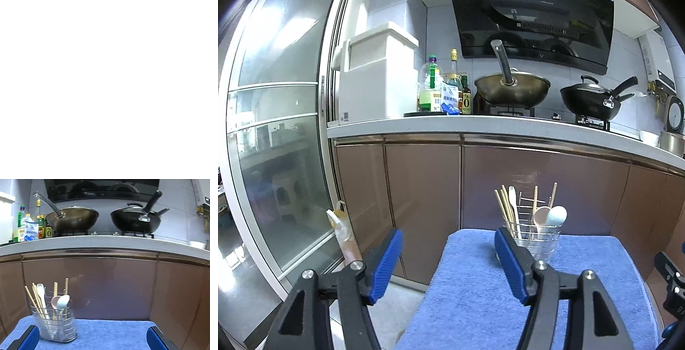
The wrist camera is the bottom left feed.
Estimate how far from the lens the white fork seen at x=41, y=293 is. Answer in cm. No need to be exact. 38 cm
What's the depth to the brown cabinet doors seen at x=90, y=285? Answer in cm. No need to be exact. 48 cm
How far away does the spot at pixel x=84, y=215 sit from the point where this was shot? Answer in cm. No need to be exact. 64 cm
depth from camera for the spot at pixel x=26, y=242
Answer in cm. No need to be exact. 44 cm
